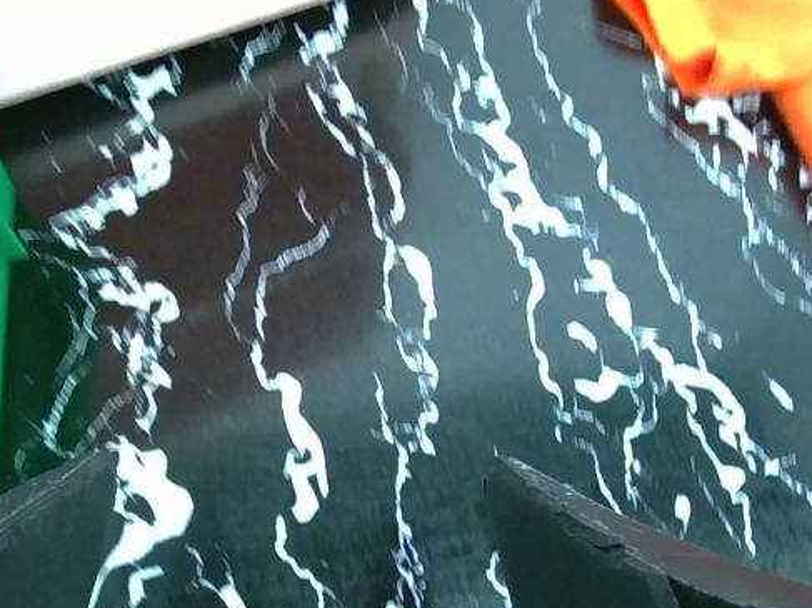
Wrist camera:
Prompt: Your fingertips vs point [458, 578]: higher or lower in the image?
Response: In the image, the fingertips appear higher than point [458, 578].

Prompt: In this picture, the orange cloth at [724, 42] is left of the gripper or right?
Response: I'm going with right.

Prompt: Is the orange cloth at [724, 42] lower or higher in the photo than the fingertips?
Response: In the photo, the orange cloth at [724, 42] appears higher than the fingertips.

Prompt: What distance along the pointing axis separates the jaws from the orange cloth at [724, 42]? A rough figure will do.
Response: Around 21 centimetres forward.

